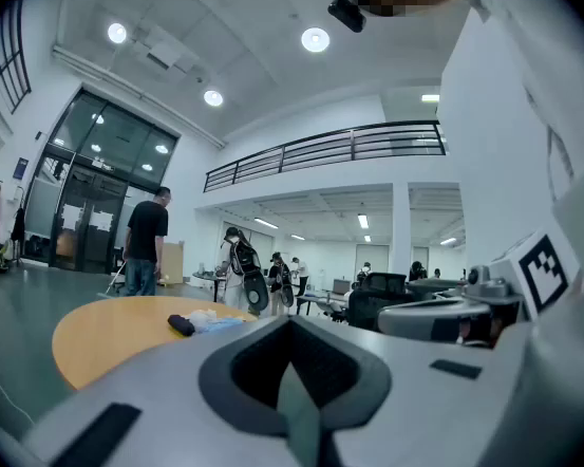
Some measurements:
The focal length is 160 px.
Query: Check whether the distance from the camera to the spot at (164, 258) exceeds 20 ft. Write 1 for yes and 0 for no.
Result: 0
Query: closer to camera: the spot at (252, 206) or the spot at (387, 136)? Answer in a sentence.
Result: That would be the spot at (387, 136).
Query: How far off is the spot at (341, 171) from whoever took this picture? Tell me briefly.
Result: 7.9 ft from the camera.
